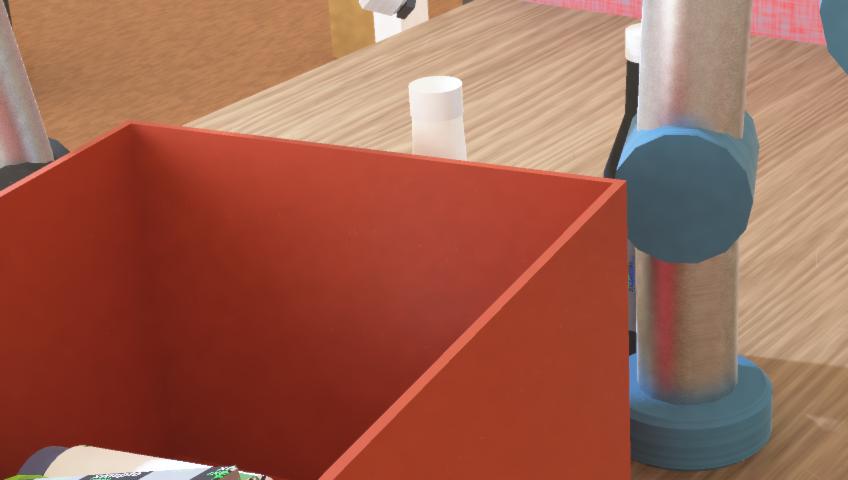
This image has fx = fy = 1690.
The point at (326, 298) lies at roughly 94.0 centimetres from the camera.
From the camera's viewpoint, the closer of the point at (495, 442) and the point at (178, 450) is the point at (495, 442).
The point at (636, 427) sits 99.3 centimetres from the camera.
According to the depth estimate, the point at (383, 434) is 62.5 centimetres from the camera.
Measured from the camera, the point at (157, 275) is 99.1 centimetres away.
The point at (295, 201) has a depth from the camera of 92.3 centimetres.
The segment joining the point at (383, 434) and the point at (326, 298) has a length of 32.0 centimetres.
